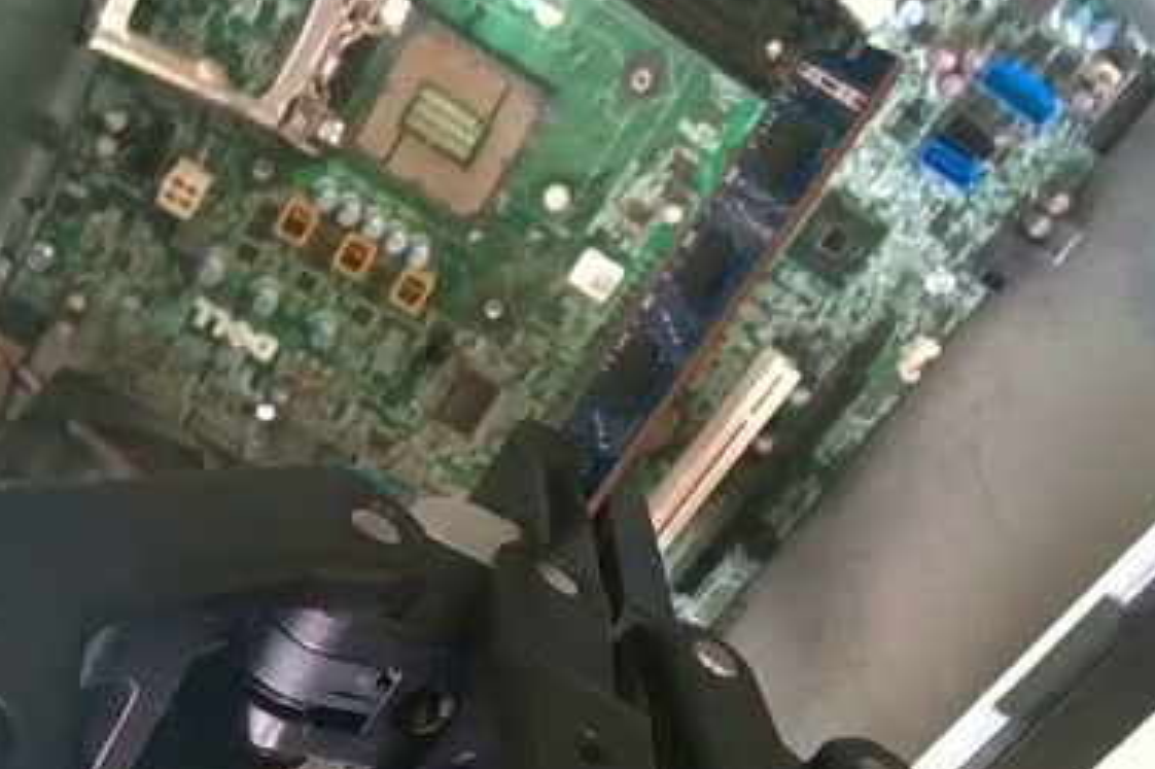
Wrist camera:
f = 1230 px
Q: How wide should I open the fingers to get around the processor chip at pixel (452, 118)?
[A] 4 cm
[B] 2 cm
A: A
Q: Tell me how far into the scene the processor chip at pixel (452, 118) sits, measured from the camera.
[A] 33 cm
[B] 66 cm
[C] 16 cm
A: A
